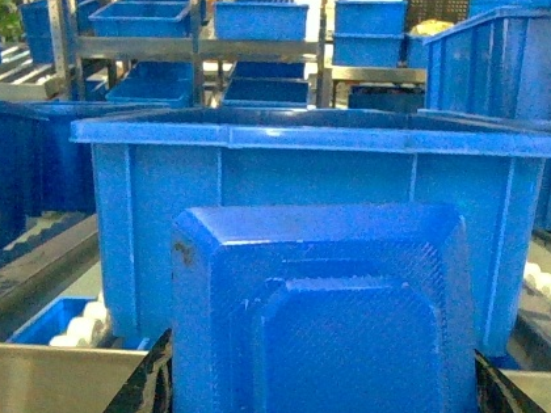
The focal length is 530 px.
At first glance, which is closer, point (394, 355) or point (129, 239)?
point (394, 355)

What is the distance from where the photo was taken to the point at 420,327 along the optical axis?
6.6cm

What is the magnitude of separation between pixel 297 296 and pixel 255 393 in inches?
0.53

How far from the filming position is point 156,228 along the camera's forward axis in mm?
379

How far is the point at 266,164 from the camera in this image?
36.3 cm

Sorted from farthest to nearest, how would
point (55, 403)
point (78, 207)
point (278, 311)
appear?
point (78, 207), point (55, 403), point (278, 311)

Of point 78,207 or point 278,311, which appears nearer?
point 278,311

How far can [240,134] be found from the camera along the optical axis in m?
0.347

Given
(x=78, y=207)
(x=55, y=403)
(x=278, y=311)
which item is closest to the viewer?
(x=278, y=311)

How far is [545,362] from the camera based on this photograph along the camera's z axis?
0.400 metres

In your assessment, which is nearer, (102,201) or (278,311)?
(278,311)

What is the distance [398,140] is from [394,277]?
0.294m

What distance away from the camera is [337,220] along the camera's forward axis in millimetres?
72

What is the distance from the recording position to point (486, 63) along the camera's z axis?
2.623ft

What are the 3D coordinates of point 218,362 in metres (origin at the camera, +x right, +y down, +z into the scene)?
(-0.007, 0.019, 0.065)

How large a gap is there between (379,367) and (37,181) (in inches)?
29.29

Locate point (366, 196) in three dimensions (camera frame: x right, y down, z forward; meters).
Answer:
(0.063, -0.007, 0.370)

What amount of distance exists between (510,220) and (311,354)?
1.147 ft

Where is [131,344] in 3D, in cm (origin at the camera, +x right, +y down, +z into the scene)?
(-11.1, 10.6, 40.2)

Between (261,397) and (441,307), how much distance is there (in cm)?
2.5

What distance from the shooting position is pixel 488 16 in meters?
0.768

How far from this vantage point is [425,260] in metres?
0.067
